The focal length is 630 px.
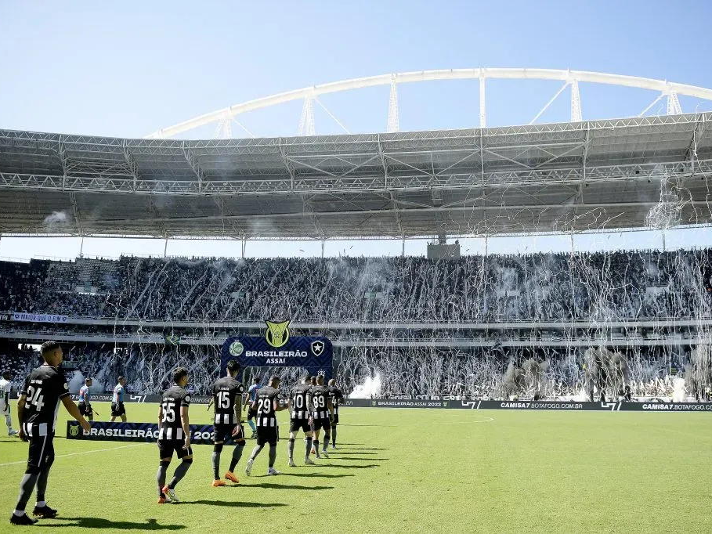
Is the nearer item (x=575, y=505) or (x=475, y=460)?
(x=575, y=505)

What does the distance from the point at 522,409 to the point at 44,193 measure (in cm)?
4269

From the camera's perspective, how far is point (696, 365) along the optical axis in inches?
1930

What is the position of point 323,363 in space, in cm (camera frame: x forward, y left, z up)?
(2943, 150, -450)

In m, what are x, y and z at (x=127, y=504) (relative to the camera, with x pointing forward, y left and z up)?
(8.87, 3.21, -3.34)

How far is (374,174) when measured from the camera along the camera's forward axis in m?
51.5

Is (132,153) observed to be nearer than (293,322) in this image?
Yes

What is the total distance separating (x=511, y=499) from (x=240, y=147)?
41.7 metres

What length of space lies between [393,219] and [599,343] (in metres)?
20.7

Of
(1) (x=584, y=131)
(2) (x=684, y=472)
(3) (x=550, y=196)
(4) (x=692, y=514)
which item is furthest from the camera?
(3) (x=550, y=196)

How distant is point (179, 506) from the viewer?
28.6 ft

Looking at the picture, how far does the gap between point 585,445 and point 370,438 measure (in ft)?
21.1

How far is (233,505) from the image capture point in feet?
29.1

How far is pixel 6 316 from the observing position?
186 ft

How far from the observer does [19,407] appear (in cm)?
816

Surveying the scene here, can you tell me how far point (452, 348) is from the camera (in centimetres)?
5505

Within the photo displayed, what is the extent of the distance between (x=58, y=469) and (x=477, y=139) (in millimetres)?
38290

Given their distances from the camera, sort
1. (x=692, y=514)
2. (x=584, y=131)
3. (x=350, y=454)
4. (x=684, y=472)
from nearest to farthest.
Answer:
(x=692, y=514) < (x=684, y=472) < (x=350, y=454) < (x=584, y=131)

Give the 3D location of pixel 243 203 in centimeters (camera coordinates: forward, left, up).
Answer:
(5619, 1004, 561)

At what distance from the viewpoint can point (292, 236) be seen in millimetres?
63090

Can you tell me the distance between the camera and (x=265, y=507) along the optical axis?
28.6 ft

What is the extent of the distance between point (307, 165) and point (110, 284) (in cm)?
2559

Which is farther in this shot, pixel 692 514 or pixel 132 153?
pixel 132 153
